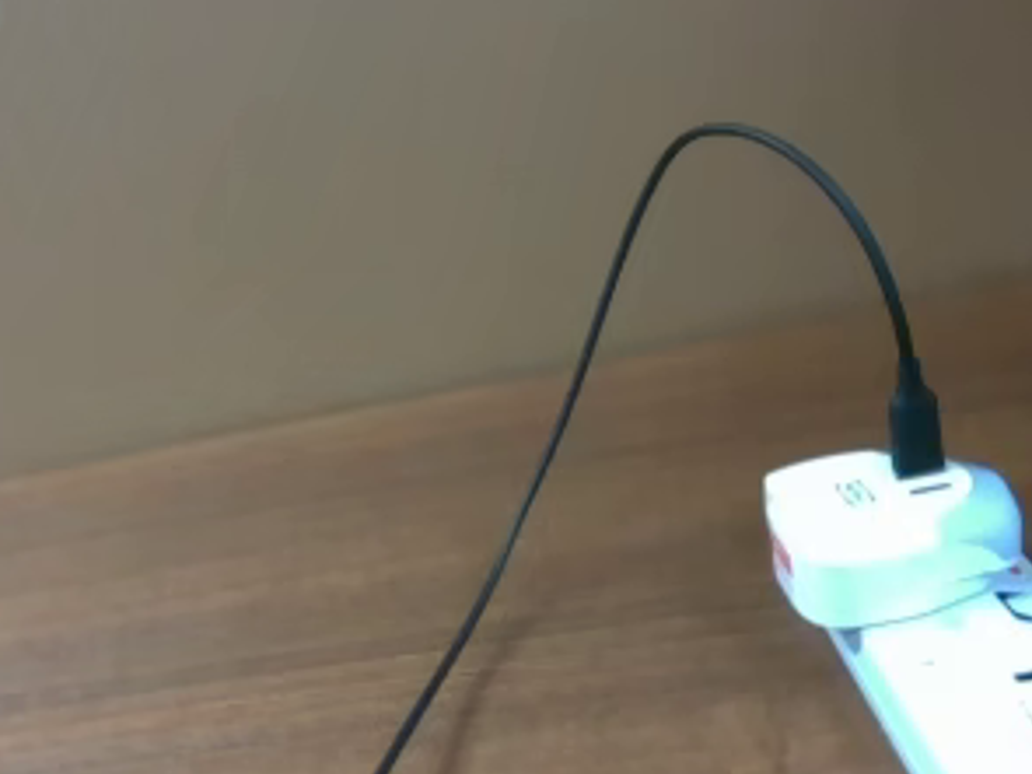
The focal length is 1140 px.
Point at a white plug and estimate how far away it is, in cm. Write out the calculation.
Position in the image: (890, 544)
Edge pixels: (775, 551), (1018, 517)
Size in pixels = sqrt((1018 - 775)^2 + (551 - 517)^2) = 245 px
Real size ≈ 7.0 cm
Distance = focal length * real size / size in pixels = 1140 * 7.0 / 245 = 32.6 cm
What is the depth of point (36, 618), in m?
0.520
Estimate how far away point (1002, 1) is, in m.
0.542
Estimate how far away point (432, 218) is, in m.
0.600
